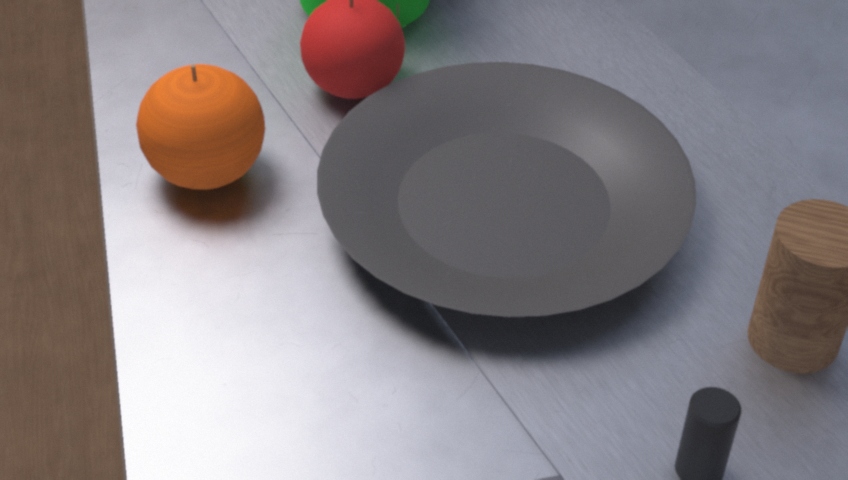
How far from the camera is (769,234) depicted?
777mm

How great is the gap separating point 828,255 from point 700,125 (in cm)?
20.9

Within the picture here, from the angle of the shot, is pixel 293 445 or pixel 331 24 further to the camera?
pixel 331 24

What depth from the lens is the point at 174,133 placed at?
755 millimetres

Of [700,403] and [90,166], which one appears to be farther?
[90,166]

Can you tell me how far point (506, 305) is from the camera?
709mm

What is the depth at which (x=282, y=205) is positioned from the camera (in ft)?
2.601

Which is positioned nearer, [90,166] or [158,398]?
[158,398]

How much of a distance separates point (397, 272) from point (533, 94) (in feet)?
0.583

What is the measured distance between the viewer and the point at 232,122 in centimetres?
76.1

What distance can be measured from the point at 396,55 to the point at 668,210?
0.195 metres

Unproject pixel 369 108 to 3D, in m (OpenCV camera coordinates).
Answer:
(-0.033, -0.079, 0.820)

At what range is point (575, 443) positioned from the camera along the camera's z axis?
2.197ft

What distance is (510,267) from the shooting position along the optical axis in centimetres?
75.0

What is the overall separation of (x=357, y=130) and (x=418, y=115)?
0.142ft

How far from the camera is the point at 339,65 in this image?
822 mm

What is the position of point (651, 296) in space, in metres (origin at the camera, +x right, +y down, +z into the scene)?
(0.124, 0.031, 0.741)

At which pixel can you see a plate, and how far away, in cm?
[506, 189], 79.6 cm
